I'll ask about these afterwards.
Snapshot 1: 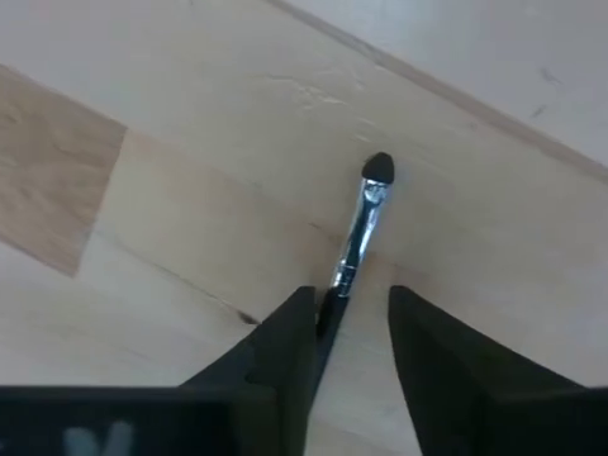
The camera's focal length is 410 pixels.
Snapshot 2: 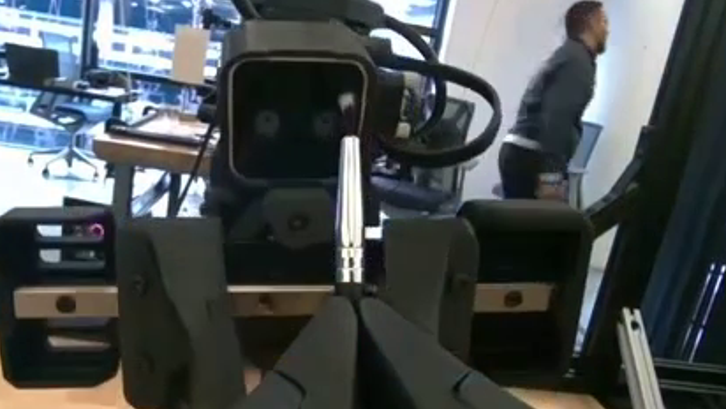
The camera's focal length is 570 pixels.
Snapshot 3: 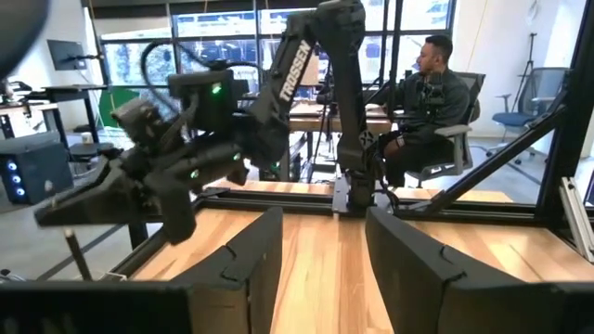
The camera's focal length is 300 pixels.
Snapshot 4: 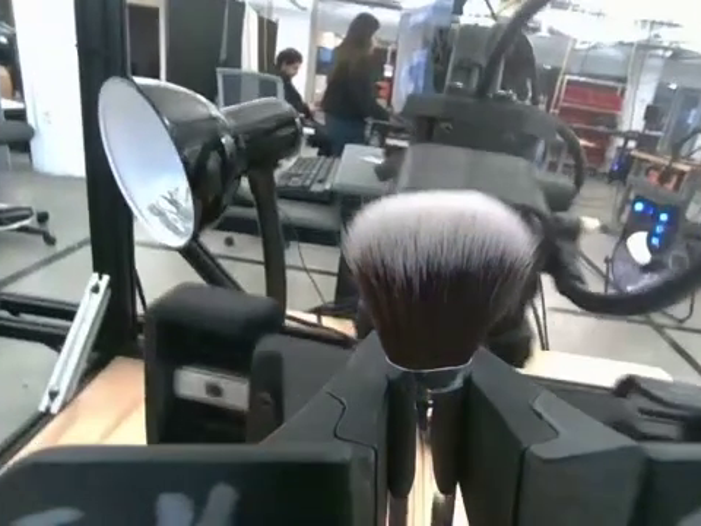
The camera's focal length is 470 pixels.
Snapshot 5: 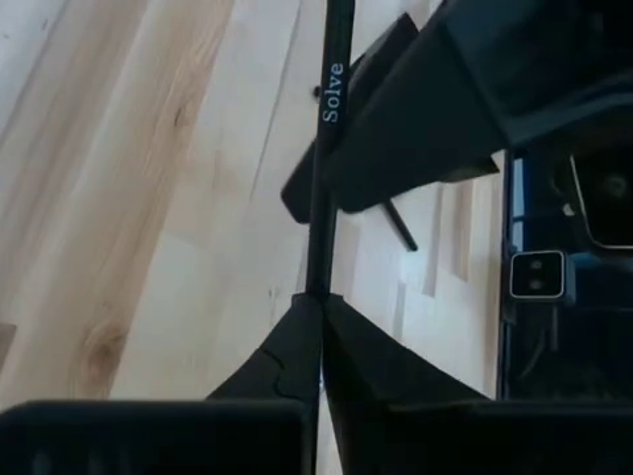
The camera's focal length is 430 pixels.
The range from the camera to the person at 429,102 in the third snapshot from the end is 73.5 inches.
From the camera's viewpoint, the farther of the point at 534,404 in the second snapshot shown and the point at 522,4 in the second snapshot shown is the point at 522,4 in the second snapshot shown.
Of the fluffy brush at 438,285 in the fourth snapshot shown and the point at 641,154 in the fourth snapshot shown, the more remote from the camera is the point at 641,154 in the fourth snapshot shown.
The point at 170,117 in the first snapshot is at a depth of 3.9 inches.
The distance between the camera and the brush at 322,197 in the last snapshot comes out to 3.9 inches.
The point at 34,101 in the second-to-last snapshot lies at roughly 141.3 inches from the camera.
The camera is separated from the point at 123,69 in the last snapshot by 8.1 inches.
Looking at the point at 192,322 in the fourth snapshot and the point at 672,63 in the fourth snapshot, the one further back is the point at 672,63 in the fourth snapshot.
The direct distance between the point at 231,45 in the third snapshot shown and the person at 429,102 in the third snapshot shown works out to 121.8 inches.
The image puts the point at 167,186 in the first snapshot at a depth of 4.1 inches.
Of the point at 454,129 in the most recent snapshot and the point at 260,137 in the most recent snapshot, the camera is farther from the point at 260,137 in the most recent snapshot.
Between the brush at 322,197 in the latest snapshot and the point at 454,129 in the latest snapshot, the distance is 1.2 inches.
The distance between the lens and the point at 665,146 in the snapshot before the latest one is 165.0 inches.
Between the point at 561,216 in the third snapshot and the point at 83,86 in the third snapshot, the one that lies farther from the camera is the point at 83,86 in the third snapshot.
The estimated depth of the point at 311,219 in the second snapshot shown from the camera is 7.2 inches.
